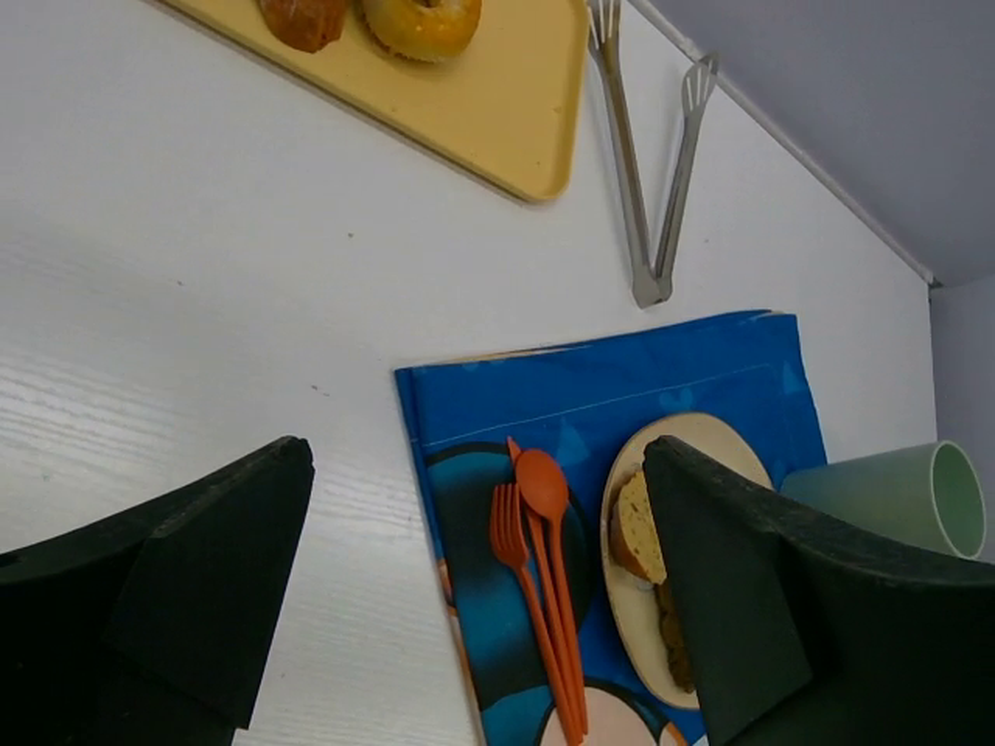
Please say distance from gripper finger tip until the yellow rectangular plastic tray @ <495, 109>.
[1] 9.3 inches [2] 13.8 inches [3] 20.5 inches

2

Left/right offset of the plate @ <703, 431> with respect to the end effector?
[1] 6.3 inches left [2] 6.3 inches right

2

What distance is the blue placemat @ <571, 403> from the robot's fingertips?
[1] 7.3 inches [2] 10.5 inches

2

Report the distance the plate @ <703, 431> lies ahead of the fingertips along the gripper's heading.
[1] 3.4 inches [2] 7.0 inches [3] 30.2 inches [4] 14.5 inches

2

